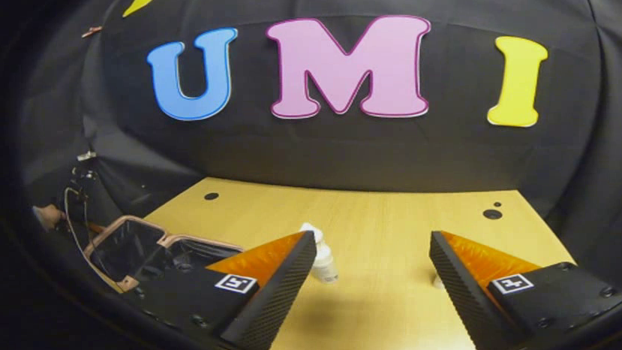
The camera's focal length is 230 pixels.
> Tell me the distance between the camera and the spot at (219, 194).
76.1cm, roughly.
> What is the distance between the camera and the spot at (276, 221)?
61.1cm or so.
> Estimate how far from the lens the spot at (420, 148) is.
It's roughly 52.8cm from the lens.
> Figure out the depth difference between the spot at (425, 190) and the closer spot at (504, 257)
53.2cm behind.
